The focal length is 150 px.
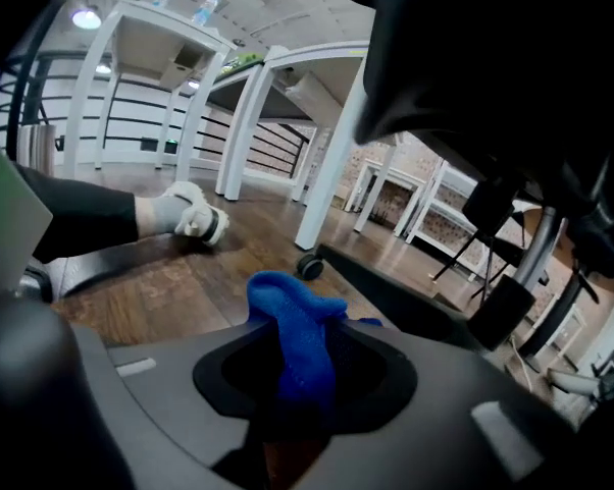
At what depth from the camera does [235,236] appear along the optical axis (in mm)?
451

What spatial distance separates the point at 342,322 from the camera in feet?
0.286

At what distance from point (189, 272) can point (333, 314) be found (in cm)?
30.6

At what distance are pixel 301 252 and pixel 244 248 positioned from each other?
18.8 cm

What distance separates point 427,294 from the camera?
590 millimetres

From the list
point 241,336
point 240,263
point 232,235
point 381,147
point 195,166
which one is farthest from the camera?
point 381,147

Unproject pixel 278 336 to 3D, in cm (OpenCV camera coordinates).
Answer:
(-1.7, 5.5, 8.4)

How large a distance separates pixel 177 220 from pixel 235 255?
0.520 ft

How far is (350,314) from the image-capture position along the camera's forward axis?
33.1 cm

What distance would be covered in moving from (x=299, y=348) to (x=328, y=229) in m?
0.858

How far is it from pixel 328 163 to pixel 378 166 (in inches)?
71.20

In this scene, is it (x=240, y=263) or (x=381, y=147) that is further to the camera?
(x=381, y=147)

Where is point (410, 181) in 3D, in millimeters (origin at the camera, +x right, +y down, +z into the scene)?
(1288, -779, 1624)

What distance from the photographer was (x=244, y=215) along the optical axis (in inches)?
24.79

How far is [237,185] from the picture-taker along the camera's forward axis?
0.720 metres

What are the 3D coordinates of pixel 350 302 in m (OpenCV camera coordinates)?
(0.110, 0.145, 0.371)

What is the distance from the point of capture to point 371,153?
7.364ft

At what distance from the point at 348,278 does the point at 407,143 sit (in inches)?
109.62

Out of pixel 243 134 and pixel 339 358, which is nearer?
pixel 339 358

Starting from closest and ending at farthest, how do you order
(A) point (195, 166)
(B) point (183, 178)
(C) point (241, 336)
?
1. (C) point (241, 336)
2. (B) point (183, 178)
3. (A) point (195, 166)

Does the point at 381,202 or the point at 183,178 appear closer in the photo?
the point at 183,178

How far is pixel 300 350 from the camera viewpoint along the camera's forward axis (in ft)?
0.274

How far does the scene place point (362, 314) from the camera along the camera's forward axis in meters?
0.342
